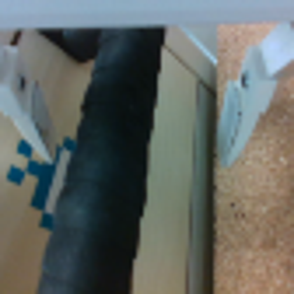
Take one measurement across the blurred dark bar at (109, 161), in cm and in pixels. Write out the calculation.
Actual span ≈ 2.7 cm
Endpoints: (72, 157), (145, 166)
Span in pixels = √((145 − 72)² + (166 − 157)²) = 74 px
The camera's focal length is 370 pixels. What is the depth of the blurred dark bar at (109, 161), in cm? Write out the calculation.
Depth = focal length × actual span / span in pixels = 370 × 2.7 / 74 = 13.5 cm
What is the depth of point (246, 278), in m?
0.241
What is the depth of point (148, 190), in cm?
26.4
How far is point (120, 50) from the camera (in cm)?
16.2
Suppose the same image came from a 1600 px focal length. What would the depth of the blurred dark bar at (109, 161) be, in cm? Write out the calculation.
Depth = focal length × actual span / span in pixels = 1600 × 2.7 / 74 = 58.4 cm
